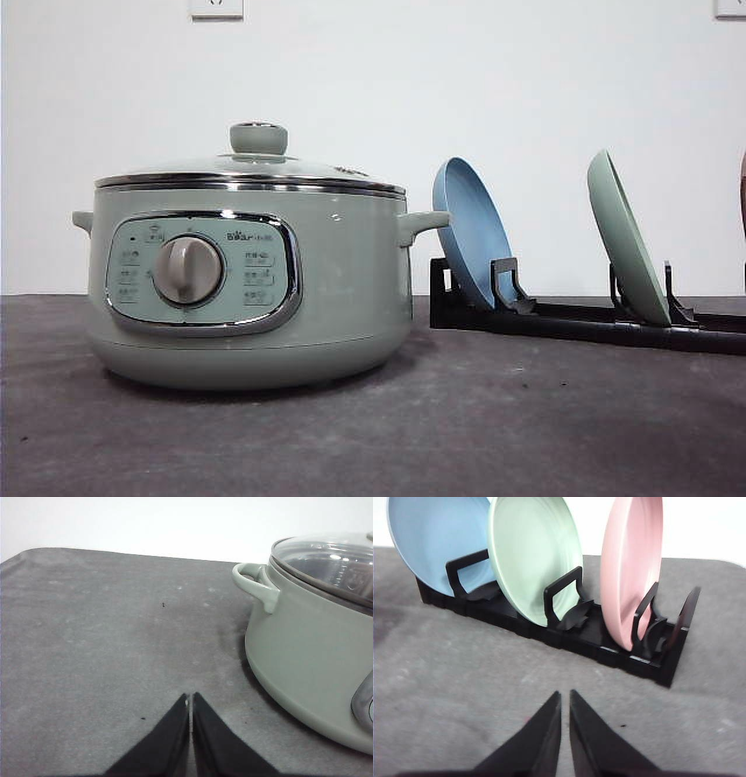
Tell me how far into the scene the green plate at (533,559) sits, measured from the camera. Roughly is fine.
=> 374 millimeters
Taking 620 millimeters as the threshold, is point (520,552) beyond it from the camera?
=> No
Guess how far point (414,521) is from the lens. Roughly is fine.
=> 376 millimeters
